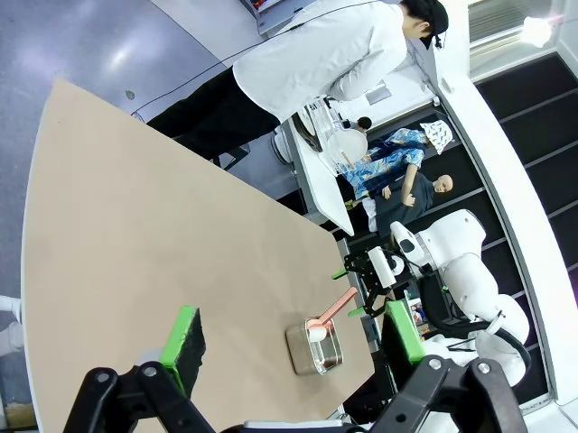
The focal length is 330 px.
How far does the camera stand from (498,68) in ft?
9.118

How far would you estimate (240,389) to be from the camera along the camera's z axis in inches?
18.60

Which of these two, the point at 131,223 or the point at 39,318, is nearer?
the point at 39,318

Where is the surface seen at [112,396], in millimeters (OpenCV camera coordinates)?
(-56, 55, 83)

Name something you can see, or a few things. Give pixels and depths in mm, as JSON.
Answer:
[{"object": "matte taupe-brown rectangular desk", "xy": [135, 226], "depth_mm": 420}]

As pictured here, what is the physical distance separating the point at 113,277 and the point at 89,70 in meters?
1.717

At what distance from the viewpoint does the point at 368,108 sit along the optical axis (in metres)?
3.614

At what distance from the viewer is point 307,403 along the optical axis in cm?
62.8

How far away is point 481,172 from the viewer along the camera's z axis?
2.871 metres

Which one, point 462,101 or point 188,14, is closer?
point 188,14

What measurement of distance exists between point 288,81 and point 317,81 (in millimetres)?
99

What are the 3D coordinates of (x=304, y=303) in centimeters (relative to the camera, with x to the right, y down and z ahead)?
(4.3, 21.2, 83.1)

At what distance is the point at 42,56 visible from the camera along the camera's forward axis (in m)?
1.175

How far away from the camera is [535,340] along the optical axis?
7.564 ft

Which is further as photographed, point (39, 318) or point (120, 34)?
point (120, 34)

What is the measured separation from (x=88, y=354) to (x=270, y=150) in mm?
3491

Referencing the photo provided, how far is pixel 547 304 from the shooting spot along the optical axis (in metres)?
2.275

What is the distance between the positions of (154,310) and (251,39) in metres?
3.871
